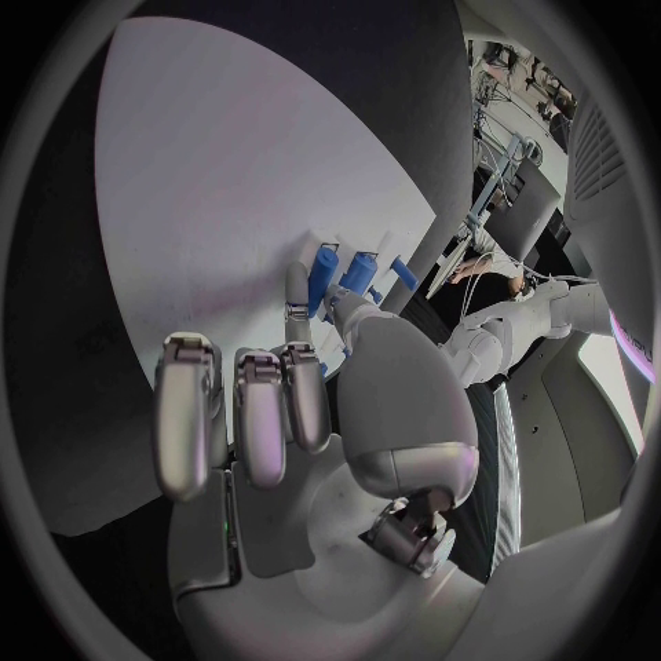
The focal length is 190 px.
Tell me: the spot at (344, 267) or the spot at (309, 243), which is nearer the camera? The spot at (309, 243)
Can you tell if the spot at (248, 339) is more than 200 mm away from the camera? Nope
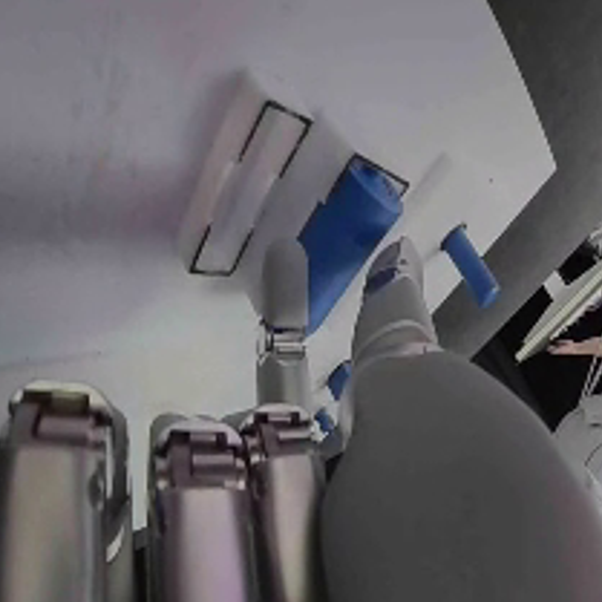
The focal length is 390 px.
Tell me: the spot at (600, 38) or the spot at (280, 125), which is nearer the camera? The spot at (280, 125)
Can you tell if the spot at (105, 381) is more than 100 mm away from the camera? Yep
